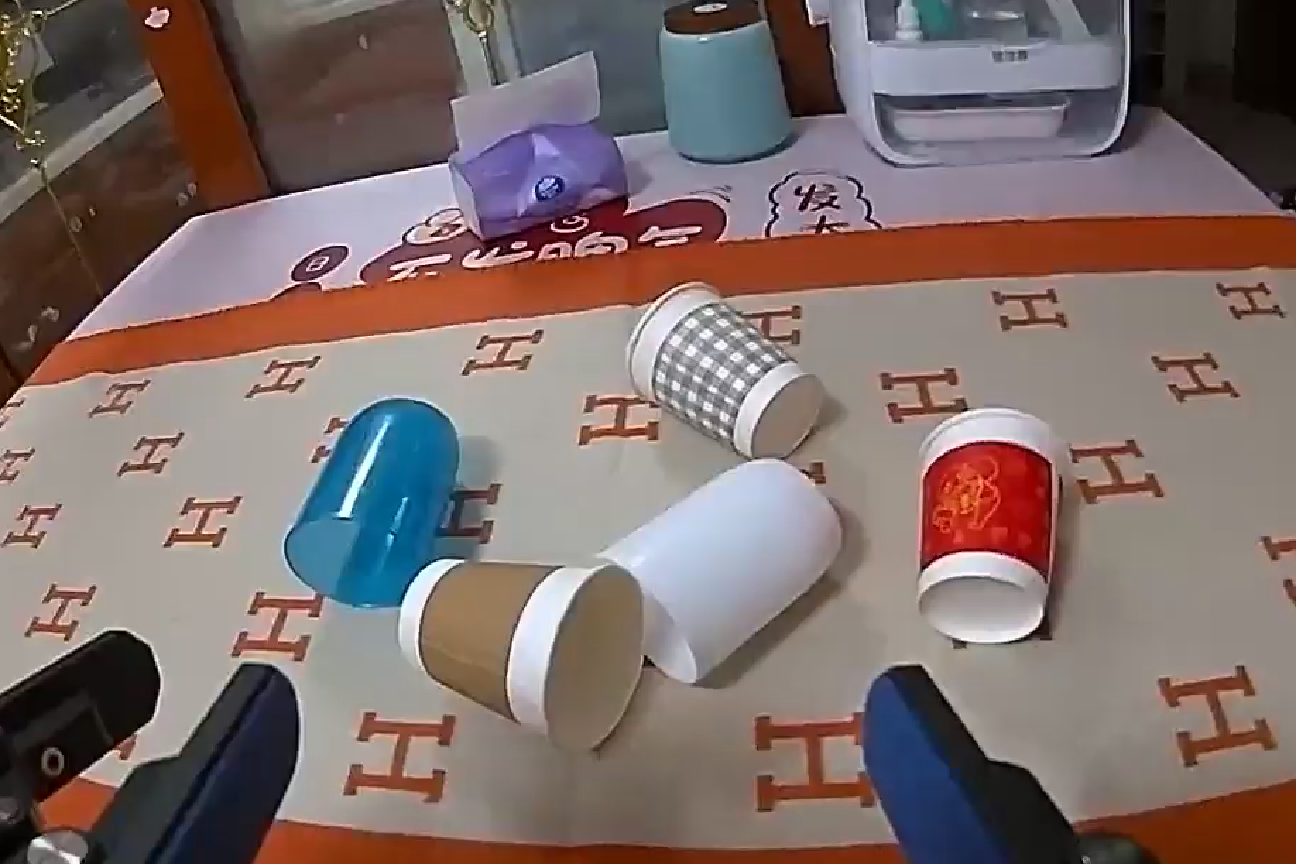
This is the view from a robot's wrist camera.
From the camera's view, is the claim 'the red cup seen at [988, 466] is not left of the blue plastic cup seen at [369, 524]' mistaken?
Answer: No
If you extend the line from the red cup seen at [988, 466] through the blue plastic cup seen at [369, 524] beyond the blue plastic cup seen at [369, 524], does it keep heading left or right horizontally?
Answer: Left
